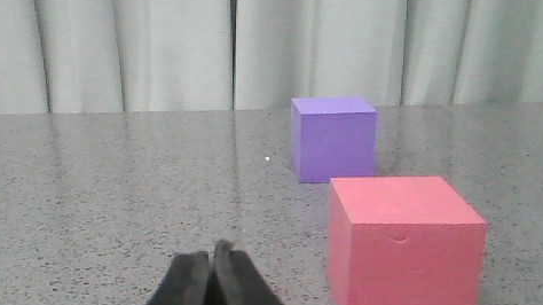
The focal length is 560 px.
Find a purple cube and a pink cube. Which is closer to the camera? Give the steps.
Purple cube: pixel (335, 137), depth ≈ 45.2 cm
Pink cube: pixel (403, 255), depth ≈ 26.0 cm
Compare the depths: 26.0 < 45.2
Closer to the camera: pink cube
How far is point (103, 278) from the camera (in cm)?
33.7
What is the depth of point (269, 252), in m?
0.359
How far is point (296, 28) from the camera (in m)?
0.677
